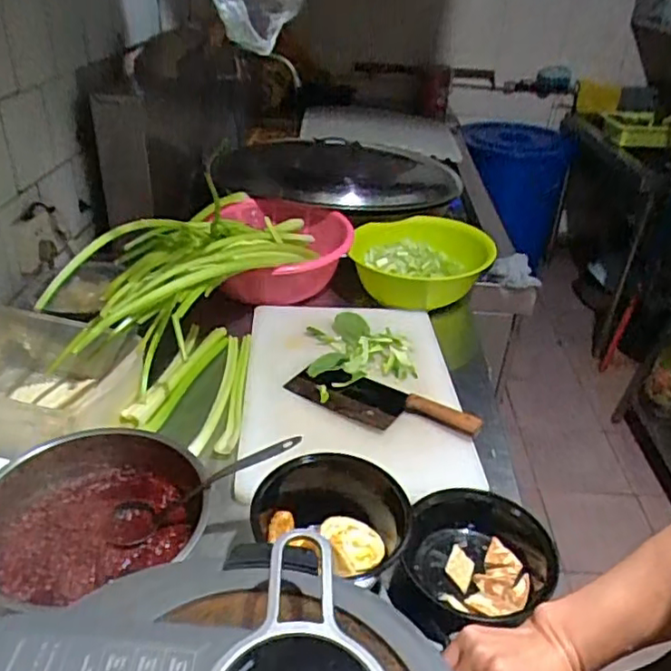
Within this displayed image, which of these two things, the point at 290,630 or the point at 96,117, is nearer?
the point at 290,630

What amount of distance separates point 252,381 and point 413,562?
0.391m

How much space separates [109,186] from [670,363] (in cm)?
190.3

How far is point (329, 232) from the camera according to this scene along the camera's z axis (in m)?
1.325

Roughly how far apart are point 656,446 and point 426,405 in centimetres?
151.8

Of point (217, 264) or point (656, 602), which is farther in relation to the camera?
point (217, 264)

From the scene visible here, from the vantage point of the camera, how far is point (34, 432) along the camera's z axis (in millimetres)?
776

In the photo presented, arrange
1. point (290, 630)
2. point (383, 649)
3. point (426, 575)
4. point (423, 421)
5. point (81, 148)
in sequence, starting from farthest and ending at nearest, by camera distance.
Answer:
point (81, 148) → point (423, 421) → point (426, 575) → point (383, 649) → point (290, 630)

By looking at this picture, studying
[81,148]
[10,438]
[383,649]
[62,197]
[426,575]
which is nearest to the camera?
[383,649]

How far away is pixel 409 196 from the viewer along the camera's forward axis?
146.4 centimetres

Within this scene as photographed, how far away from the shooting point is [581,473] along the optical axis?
204.0cm

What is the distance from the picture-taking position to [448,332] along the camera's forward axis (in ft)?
4.560

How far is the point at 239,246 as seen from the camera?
3.601ft

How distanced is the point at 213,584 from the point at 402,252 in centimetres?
97.7

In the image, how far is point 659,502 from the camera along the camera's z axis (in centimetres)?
199.1

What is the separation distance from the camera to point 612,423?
254.0 centimetres

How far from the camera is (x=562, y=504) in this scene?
76.86 inches

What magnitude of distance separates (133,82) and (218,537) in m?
1.134

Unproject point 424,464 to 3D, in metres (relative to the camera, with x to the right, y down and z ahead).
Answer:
(0.126, 0.182, 0.866)

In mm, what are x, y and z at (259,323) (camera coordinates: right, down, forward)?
(-138, -22, 1119)

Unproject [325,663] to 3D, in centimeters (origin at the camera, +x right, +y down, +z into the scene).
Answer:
(-0.6, 19.7, 37.0)

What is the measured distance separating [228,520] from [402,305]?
0.607 metres

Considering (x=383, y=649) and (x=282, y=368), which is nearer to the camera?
(x=383, y=649)
